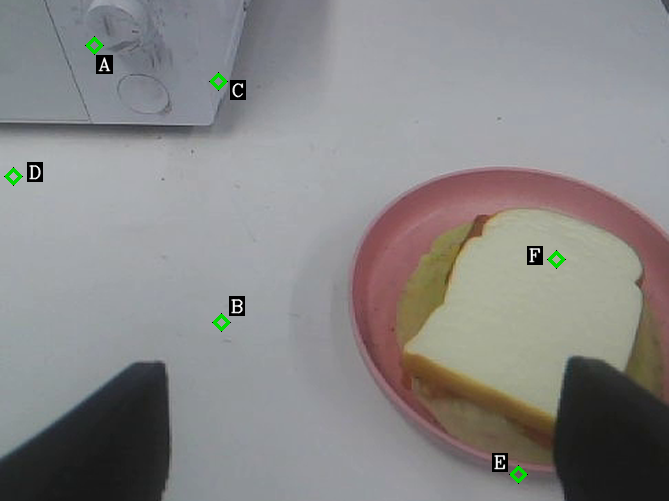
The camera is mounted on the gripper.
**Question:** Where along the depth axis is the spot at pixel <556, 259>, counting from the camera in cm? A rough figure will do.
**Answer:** 39 cm

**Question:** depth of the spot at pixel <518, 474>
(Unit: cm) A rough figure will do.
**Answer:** 34 cm

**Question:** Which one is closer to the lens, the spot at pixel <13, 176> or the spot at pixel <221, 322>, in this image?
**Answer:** the spot at pixel <221, 322>

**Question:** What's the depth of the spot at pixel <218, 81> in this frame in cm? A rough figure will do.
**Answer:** 52 cm

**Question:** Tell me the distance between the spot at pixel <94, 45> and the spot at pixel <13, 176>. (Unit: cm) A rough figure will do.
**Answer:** 12 cm

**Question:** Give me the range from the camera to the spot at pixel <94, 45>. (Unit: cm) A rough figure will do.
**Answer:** 47 cm

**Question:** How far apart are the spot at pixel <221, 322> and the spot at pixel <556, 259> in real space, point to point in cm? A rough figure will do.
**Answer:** 20 cm

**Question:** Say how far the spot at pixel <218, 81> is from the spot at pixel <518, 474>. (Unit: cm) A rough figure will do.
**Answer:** 35 cm

